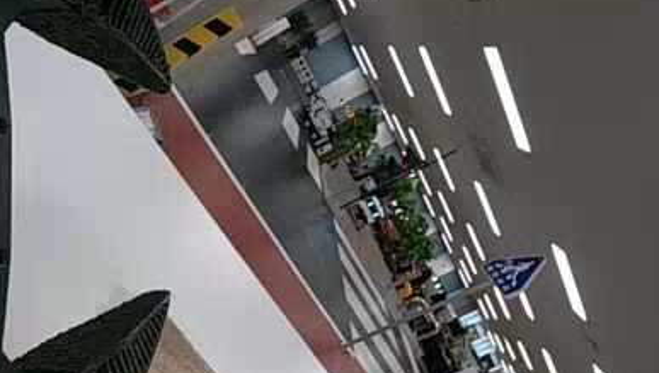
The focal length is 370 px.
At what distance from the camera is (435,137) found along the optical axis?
8533 mm

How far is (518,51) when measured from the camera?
3413 millimetres

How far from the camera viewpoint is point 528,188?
4729 millimetres

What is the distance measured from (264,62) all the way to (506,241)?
6.34 m

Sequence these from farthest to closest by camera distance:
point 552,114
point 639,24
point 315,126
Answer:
1. point 315,126
2. point 552,114
3. point 639,24

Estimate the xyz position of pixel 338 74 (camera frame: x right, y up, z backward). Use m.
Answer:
(0.258, 3.495, -11.517)

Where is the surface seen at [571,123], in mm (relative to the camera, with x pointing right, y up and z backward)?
(2047, 534, -3157)

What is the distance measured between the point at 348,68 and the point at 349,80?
375mm

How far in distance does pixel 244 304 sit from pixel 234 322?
4.3cm

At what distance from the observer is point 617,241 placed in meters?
3.40

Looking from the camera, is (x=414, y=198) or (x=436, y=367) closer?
(x=436, y=367)

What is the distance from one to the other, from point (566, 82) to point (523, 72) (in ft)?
1.97

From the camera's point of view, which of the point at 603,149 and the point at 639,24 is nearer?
the point at 639,24

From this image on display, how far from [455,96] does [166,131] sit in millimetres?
4694

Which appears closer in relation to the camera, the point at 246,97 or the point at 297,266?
the point at 297,266

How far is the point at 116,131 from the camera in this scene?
0.40m

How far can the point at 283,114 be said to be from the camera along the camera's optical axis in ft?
23.51

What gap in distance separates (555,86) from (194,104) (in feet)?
9.92

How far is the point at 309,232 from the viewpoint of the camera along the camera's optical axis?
459.4cm

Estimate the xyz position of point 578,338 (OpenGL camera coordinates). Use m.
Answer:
(3.628, -2.216, -5.396)

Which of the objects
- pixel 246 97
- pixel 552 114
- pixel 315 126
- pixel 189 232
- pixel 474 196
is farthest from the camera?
pixel 315 126

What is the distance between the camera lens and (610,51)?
7.784 feet

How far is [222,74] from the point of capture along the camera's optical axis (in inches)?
174.65
